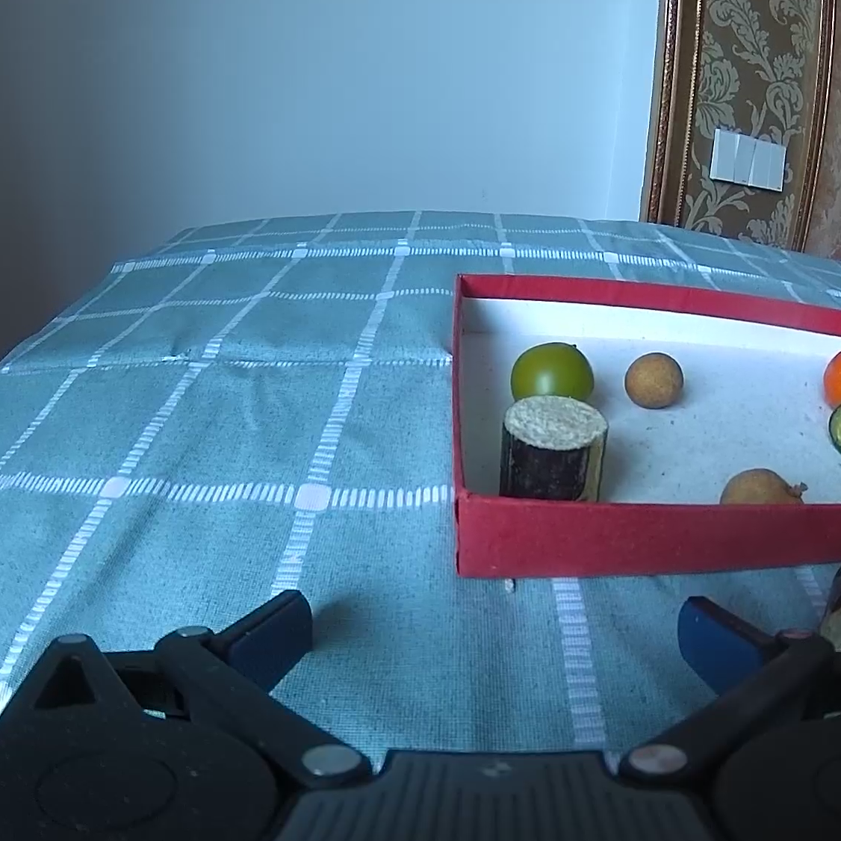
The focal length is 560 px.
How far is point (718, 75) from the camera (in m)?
0.669
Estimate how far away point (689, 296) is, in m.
0.304
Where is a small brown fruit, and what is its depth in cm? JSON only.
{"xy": [654, 377], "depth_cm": 23.5}
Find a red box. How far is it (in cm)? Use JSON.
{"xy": [779, 343], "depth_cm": 31.6}
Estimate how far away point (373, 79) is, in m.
0.625
